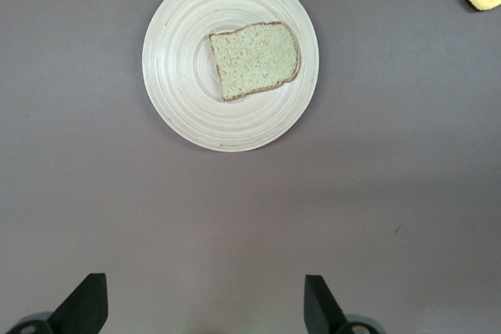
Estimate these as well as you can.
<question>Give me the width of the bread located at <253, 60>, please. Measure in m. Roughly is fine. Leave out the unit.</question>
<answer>0.15</answer>
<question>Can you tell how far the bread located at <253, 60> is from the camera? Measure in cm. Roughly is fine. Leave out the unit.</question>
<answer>58</answer>
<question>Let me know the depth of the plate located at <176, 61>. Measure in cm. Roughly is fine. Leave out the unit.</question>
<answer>60</answer>
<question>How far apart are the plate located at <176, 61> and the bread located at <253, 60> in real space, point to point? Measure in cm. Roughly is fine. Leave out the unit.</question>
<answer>14</answer>
